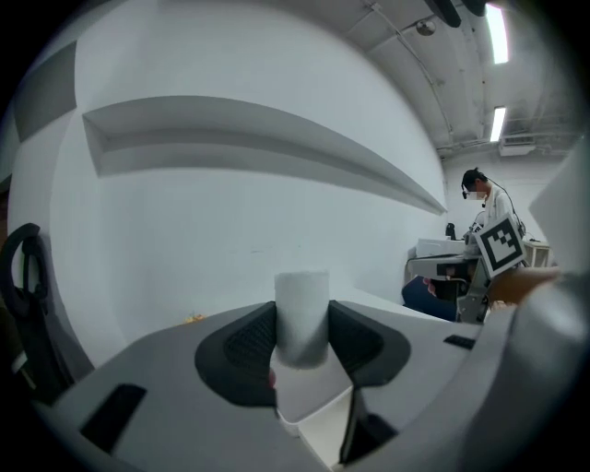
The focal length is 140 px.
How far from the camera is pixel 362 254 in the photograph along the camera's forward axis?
30.51 inches

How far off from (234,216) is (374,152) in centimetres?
67.9

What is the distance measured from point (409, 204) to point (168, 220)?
1785 millimetres

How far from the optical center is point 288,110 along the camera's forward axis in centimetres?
33.4

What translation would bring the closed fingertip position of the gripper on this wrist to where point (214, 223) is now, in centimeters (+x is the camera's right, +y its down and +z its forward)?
(-27.2, -9.2, 29.7)

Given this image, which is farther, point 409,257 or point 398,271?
point 409,257

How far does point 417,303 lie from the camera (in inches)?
27.37

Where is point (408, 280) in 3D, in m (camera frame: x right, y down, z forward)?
(1.243, 0.502, 1.262)

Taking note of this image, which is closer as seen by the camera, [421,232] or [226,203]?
[226,203]

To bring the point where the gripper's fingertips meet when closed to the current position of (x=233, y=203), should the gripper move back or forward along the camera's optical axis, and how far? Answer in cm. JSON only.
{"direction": "forward", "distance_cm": 32.3}

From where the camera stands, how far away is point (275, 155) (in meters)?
0.49

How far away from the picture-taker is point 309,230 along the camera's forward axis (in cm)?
58.3

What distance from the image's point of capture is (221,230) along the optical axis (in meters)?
0.42

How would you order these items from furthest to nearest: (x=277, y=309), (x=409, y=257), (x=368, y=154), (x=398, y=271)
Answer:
(x=409, y=257) > (x=398, y=271) > (x=368, y=154) > (x=277, y=309)

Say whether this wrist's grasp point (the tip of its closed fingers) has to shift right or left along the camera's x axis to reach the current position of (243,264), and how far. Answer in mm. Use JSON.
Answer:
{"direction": "left", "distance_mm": 191}

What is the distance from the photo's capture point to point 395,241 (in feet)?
3.30

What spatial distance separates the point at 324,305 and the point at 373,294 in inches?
40.13

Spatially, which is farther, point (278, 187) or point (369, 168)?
point (369, 168)

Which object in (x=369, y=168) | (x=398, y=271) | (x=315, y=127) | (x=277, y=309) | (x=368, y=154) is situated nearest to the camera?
(x=277, y=309)

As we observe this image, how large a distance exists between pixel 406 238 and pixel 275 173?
51.76 inches

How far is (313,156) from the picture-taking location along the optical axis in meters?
0.58

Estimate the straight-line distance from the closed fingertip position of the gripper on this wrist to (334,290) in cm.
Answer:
63.4

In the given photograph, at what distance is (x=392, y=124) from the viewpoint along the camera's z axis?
0.70m

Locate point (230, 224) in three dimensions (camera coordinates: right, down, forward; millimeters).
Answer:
(-220, -37, 431)

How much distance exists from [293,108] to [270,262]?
0.53 m

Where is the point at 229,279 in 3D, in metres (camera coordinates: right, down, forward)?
(-0.230, 0.150, 0.434)

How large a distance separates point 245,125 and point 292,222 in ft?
1.28
